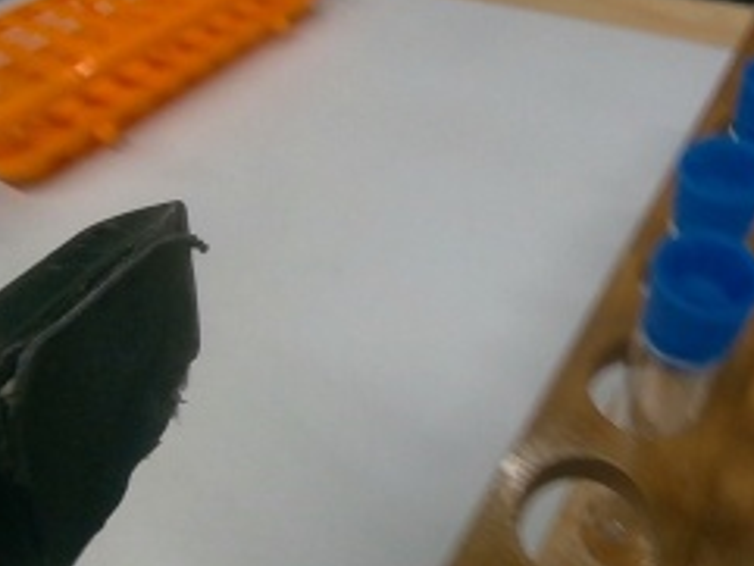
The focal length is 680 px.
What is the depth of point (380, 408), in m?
0.23
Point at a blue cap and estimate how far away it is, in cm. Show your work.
Position in the image: (708, 273)
Endpoints: (693, 367), (716, 235)
Apparent size = √((716 − 693)² + (367 − 235)²) = 134 px
True size ≈ 2.0 cm
Distance = focal length × true size / apparent size = 680 × 2.0 / 134 = 10.1 cm
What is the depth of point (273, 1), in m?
0.45
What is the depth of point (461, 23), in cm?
44.8
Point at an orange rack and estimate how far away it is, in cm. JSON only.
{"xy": [20, 92], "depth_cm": 33.7}
